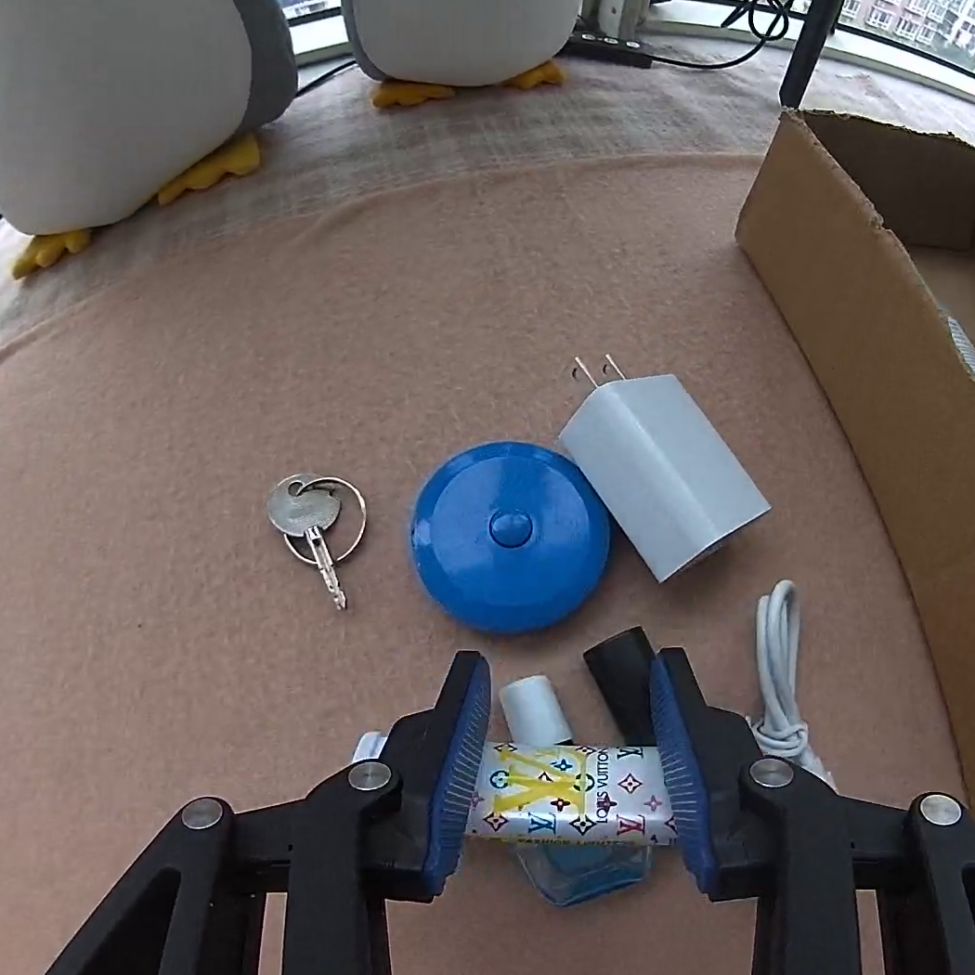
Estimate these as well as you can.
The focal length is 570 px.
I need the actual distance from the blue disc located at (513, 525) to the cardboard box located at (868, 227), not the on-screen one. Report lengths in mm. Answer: around 125 mm
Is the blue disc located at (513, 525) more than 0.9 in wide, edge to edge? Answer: yep
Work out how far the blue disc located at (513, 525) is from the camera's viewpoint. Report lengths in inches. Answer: around 5.3 in
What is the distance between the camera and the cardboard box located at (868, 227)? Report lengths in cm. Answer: around 12.6 cm
